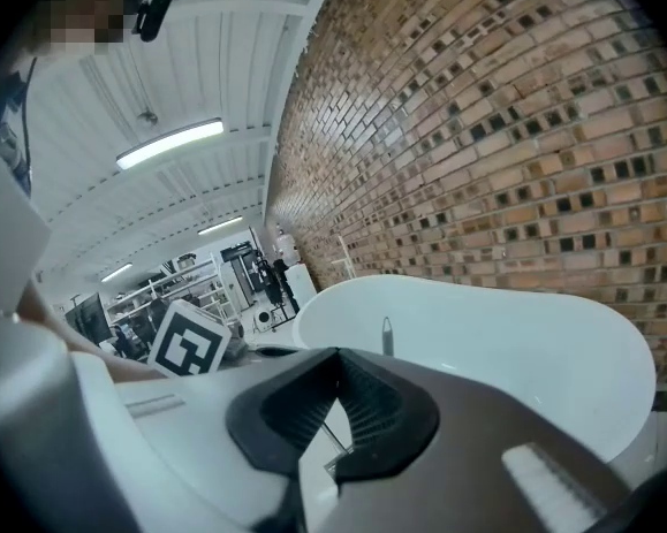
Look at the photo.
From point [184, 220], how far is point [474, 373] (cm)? 542.4 centimeters.
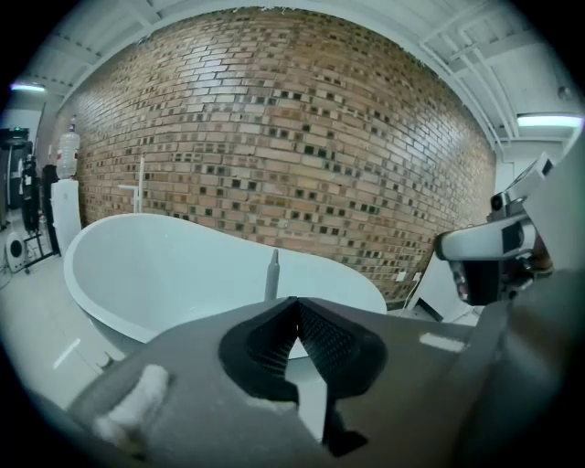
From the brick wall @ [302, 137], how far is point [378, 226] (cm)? 72.3 centimeters.
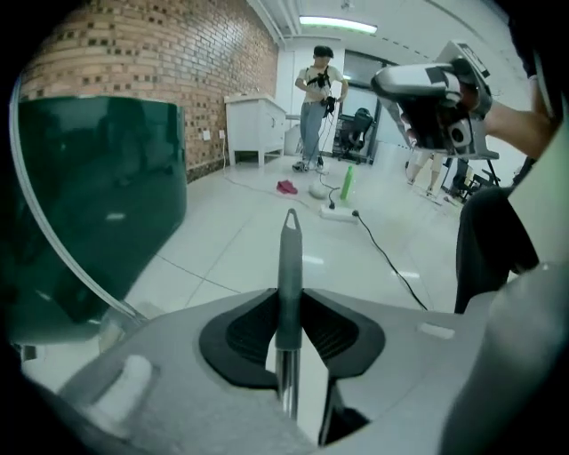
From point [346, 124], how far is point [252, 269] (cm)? 340.7 centimeters.
